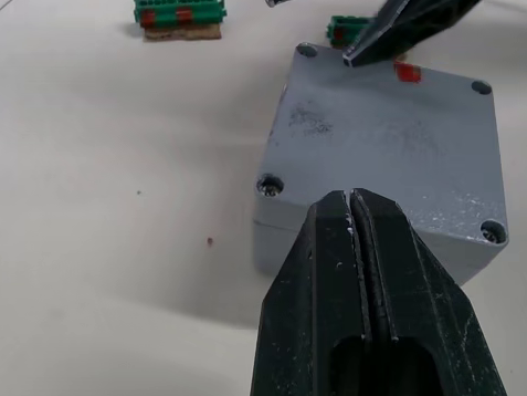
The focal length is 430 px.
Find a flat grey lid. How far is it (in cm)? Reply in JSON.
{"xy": [391, 142], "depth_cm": 13.5}
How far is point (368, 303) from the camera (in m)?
0.061
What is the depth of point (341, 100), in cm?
14.1
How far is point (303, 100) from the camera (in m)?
0.140
